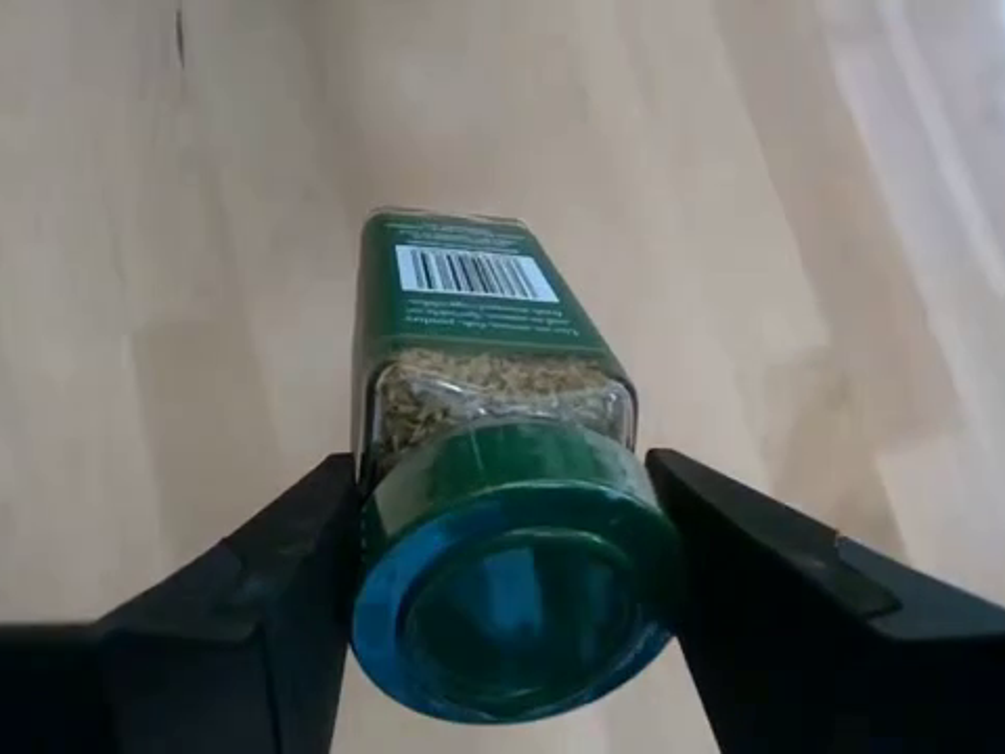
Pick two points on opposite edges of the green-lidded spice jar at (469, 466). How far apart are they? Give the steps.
True size ≈ 3.9 cm
Edge pixels: (359, 466), (641, 466)
Apparent size = 641 − 359 = 282 px
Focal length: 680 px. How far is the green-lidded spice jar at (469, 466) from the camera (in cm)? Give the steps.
Depth = focal length × true size ÷ apparent size = 680 × 3.9 ÷ 282 = 9.4 cm
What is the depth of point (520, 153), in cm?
29.0
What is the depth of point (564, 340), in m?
0.112
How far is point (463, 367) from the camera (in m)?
0.101
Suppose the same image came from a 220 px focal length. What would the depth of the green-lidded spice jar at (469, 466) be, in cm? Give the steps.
Depth = focal length × true size ÷ apparent size = 220 × 3.9 ÷ 282 = 3.0 cm
